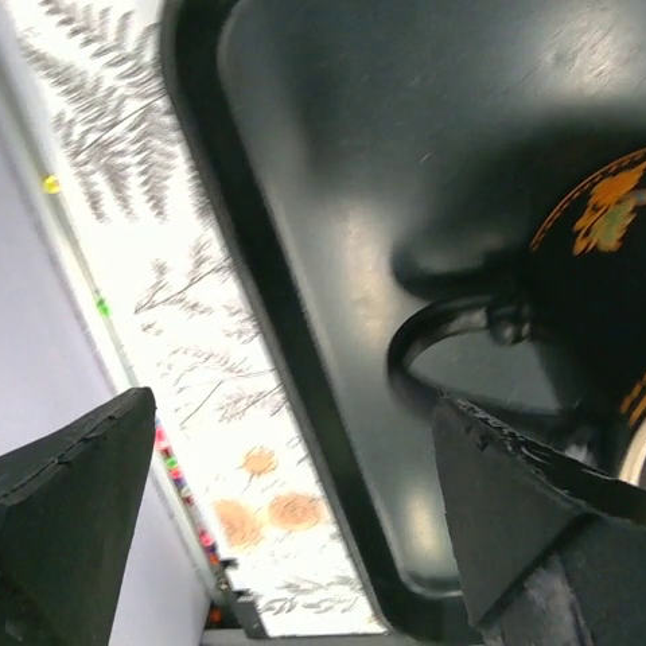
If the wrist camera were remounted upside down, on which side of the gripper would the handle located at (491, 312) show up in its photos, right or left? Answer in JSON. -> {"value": "left"}
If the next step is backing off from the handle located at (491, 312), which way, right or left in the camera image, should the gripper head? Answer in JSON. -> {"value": "left"}
